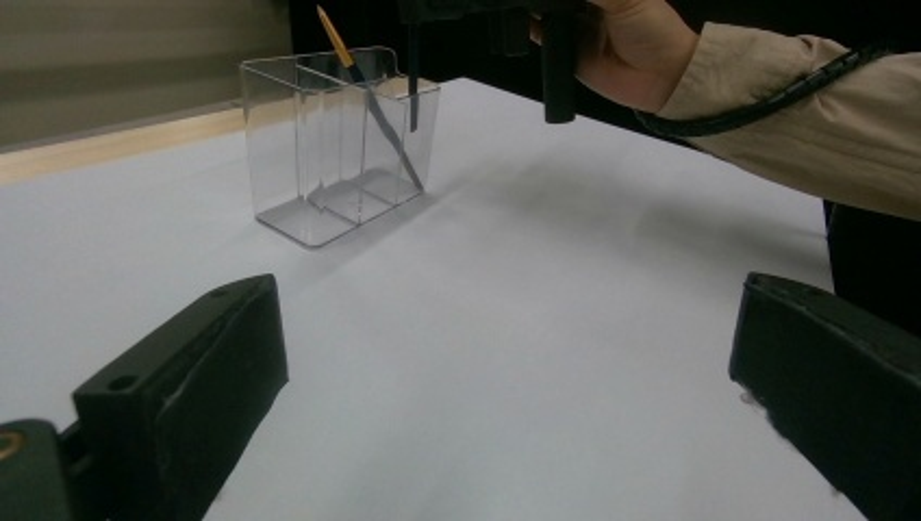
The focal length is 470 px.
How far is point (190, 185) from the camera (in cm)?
34.0
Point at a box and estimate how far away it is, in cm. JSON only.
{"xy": [326, 163], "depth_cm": 27.6}
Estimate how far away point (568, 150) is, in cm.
52.8
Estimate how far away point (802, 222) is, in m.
0.468
